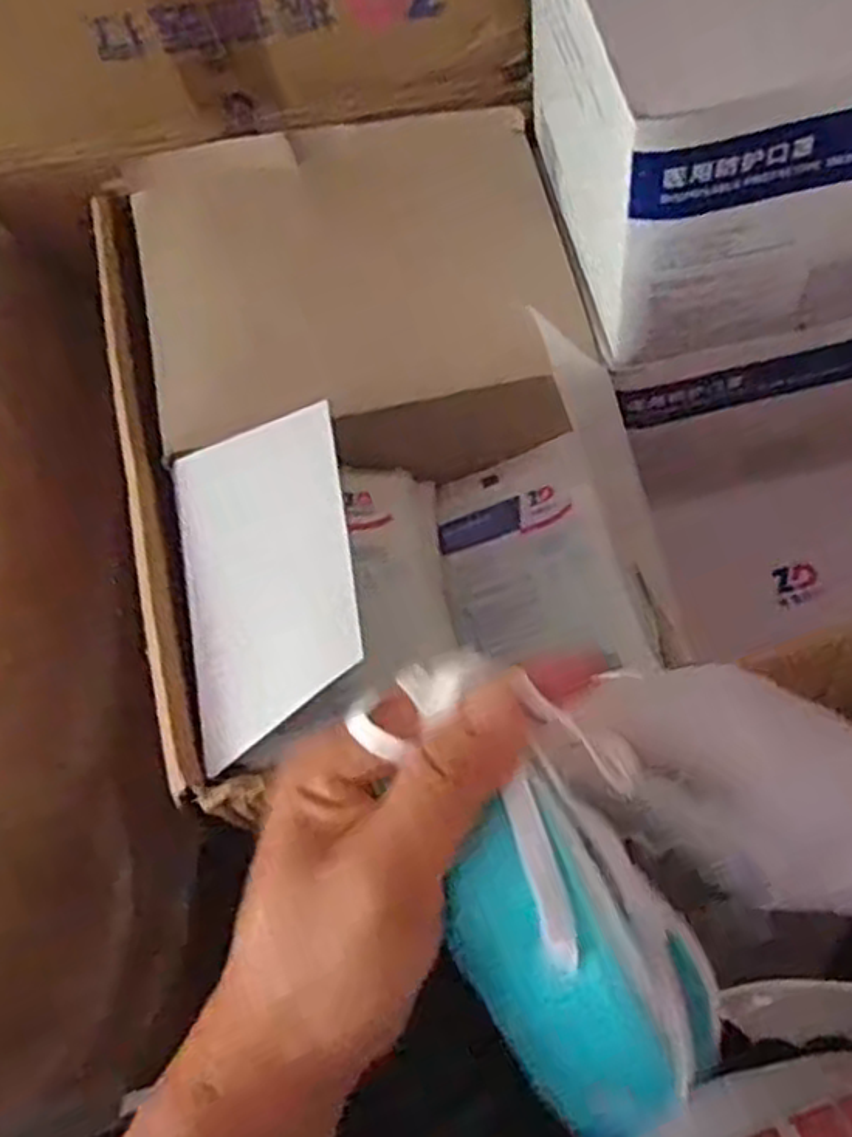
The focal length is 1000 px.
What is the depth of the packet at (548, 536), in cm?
66.2
